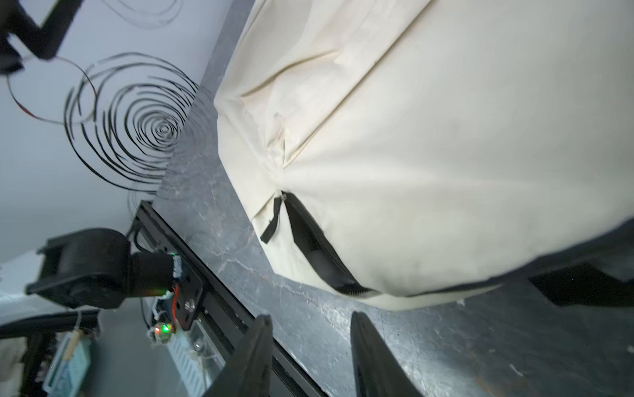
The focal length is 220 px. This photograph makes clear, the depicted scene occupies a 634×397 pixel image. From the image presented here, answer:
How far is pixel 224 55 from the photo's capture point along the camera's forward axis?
51.5cm

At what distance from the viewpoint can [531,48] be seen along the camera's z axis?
0.387 feet

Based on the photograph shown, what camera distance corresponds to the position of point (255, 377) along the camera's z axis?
0.237ft

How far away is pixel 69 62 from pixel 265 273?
0.581 meters

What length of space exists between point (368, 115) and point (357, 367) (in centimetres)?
14.7

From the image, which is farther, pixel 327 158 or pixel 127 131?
pixel 127 131

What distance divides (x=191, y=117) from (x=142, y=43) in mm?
189

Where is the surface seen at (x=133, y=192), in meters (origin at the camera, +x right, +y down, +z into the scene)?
(-0.458, -0.014, 0.571)

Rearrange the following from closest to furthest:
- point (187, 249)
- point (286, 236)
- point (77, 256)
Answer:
point (286, 236)
point (77, 256)
point (187, 249)

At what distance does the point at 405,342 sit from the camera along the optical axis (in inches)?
6.43

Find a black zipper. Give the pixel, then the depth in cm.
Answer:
(308, 247), 19.0 cm

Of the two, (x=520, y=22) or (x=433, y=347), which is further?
(x=433, y=347)

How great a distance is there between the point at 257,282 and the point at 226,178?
0.591ft

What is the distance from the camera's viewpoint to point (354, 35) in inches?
7.27

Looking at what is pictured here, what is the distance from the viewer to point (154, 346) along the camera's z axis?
368mm

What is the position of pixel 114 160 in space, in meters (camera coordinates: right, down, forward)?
(-0.472, -0.083, 0.533)

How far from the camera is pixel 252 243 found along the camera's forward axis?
0.294m

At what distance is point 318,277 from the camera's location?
0.561 feet
